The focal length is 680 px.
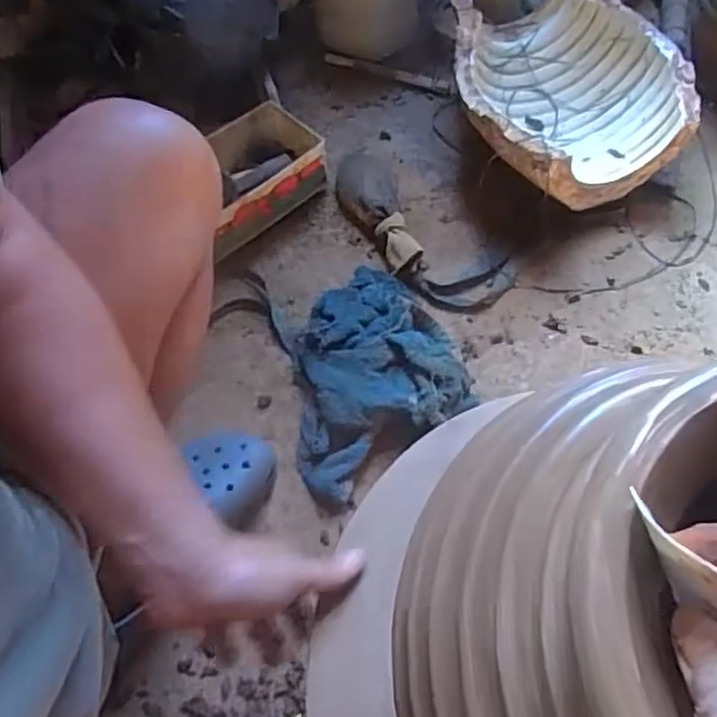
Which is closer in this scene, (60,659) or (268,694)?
(60,659)

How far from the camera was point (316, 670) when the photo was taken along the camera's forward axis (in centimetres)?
49.0

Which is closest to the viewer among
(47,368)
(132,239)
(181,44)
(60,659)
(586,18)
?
(60,659)

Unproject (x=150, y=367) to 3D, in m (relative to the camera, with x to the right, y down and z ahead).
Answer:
(-0.153, 0.003, 0.533)

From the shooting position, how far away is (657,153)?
880 millimetres

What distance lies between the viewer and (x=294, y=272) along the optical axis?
3.091ft

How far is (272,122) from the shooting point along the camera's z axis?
3.116ft

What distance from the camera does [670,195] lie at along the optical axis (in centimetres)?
96.0

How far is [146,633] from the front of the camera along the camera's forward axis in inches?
29.71

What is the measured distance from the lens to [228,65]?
2.932 ft

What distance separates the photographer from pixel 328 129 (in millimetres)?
1057

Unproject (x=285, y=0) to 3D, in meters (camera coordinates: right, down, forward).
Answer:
(-0.114, -0.572, 1.046)

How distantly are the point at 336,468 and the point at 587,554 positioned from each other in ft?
1.95

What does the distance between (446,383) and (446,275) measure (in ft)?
0.61

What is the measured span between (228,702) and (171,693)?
2.21 inches

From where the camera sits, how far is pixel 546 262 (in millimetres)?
930

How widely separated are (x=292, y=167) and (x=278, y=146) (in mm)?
63

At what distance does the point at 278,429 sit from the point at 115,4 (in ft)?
1.82

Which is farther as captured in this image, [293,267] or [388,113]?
[388,113]

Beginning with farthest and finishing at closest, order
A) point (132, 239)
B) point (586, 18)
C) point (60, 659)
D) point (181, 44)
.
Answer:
point (586, 18)
point (181, 44)
point (132, 239)
point (60, 659)

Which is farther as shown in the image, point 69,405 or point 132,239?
point 132,239

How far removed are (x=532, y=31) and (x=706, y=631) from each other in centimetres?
103.4

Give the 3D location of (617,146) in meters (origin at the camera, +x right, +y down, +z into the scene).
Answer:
(0.386, -0.319, 0.948)
